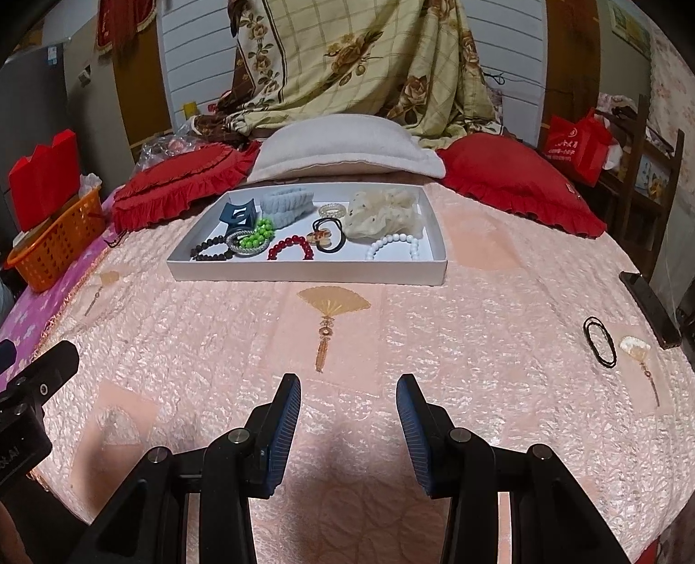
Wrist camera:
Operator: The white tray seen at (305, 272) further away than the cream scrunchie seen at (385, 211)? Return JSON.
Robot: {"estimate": false}
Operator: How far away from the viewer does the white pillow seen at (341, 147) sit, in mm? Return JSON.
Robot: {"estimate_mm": 486}
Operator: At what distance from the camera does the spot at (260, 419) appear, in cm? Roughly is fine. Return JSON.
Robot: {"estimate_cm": 8}
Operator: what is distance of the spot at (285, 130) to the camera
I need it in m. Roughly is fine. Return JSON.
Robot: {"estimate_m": 0.56}
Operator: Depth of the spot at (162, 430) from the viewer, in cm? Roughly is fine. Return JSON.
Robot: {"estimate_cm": 17}
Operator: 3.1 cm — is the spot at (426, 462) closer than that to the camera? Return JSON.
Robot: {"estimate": false}
